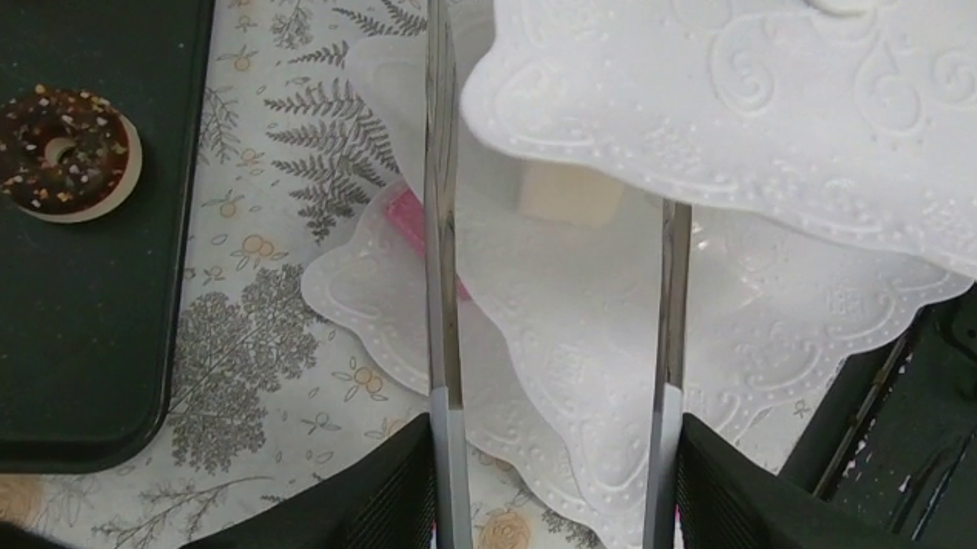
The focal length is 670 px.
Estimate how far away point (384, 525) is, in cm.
9.6
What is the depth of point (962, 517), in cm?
41.1
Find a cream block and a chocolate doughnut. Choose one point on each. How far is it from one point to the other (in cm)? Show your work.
Cream block: at (567, 195), depth ≈ 24.7 cm
Chocolate doughnut: at (59, 148), depth ≈ 34.3 cm
Difference in the image plane ≈ 27.1 cm
Depth difference = 34.3 - 24.7 = 9.6 cm
Distance = √(difference in the image plane² + depth difference²) = √(27.1² + 9.6²) = 28.8 cm
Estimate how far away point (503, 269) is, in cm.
24.0
